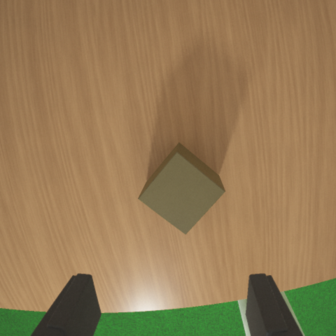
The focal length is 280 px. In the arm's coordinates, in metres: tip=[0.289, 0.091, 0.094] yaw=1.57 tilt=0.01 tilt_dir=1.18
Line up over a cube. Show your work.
Cube: pixel (182, 189)
Where the gripper would land: (179, 189)
Error right in the image ≈ 0.002 m
Error up in the image ≈ 0.000 m
Image right, in the arm's axes = (cos(yaw), sin(yaw)) = (cos(1.57), sin(1.57)) = (0.001, 1.000)
Image up, in the arm's axes = (-sin(yaw), cos(yaw)) = (-1.000, 0.001)
Move = error right · image right + error up · image up = 0.002 · (0.001, 1.000) + 0.000 · (-1.000, 0.001) = (0.000, 0.002) m
New position = tip + move = (0.289, 0.091) + (0.000, 0.002) = (0.289, 0.093) m
Distance to move = √(0.000² + 0.002²) = 0.002 m
Lined up to begin with (within 0.02 m)? 0.002 < 0.02, so yes
